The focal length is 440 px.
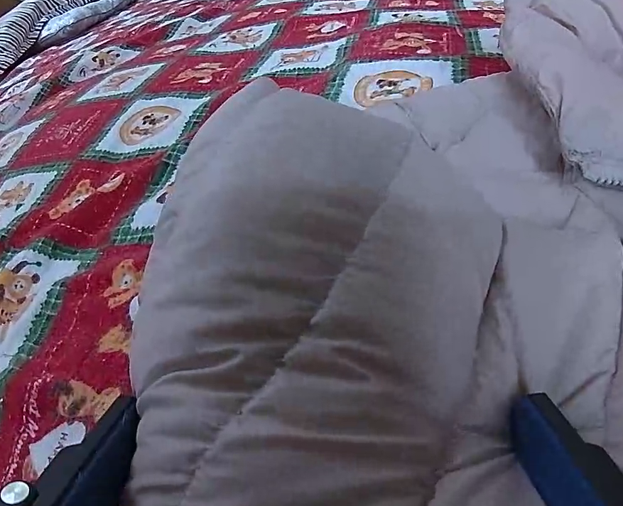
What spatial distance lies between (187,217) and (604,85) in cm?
17.0

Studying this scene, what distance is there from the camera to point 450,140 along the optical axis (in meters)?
0.17

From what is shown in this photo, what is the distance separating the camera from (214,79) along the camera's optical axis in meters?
0.36

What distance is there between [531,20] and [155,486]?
0.23 meters

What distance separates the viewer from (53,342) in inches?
6.82

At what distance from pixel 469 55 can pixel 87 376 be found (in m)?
0.32

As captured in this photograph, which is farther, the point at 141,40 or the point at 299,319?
the point at 141,40

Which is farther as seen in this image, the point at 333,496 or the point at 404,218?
the point at 404,218

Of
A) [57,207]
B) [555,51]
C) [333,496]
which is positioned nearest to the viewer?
[333,496]

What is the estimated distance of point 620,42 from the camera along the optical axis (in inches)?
7.36

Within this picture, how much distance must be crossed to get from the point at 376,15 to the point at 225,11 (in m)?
0.28

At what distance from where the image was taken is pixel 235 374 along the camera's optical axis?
0.09m

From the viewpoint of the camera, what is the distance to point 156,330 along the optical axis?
0.09 meters

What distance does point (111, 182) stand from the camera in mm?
262

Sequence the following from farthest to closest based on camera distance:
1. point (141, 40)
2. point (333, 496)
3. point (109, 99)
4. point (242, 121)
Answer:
1. point (141, 40)
2. point (109, 99)
3. point (242, 121)
4. point (333, 496)

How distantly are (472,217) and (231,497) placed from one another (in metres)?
0.10

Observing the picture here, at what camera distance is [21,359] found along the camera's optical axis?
16.7 centimetres

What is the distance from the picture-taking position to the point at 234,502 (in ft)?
0.23

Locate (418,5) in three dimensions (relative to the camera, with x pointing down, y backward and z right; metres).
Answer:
(-0.304, -0.461, 0.126)

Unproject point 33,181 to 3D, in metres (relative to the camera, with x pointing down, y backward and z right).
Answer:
(-0.059, -0.296, -0.222)

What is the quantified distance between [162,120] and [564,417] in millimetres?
323

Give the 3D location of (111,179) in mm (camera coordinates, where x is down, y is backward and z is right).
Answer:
(-50, -270, -134)

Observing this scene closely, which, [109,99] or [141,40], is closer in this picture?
[109,99]
